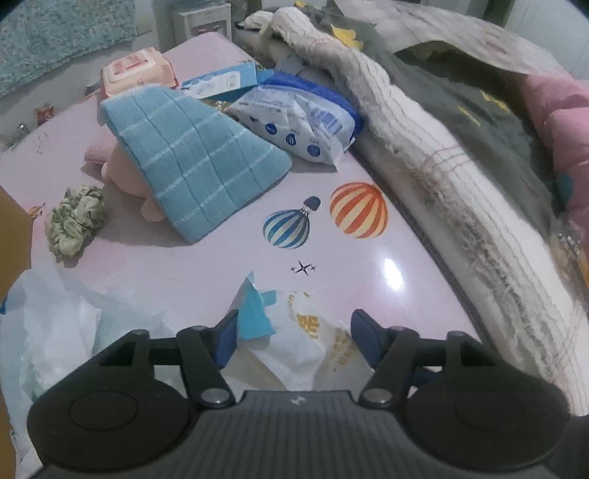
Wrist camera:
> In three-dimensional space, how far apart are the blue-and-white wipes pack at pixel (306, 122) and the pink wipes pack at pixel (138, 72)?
283 millimetres
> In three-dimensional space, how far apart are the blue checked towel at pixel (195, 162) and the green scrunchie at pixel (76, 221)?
140 millimetres
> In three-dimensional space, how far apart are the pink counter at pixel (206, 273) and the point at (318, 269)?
91 millimetres
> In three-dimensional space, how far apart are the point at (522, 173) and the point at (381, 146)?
182 millimetres
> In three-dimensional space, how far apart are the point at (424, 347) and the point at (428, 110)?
294 millimetres
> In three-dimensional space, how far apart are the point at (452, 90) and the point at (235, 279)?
408 millimetres
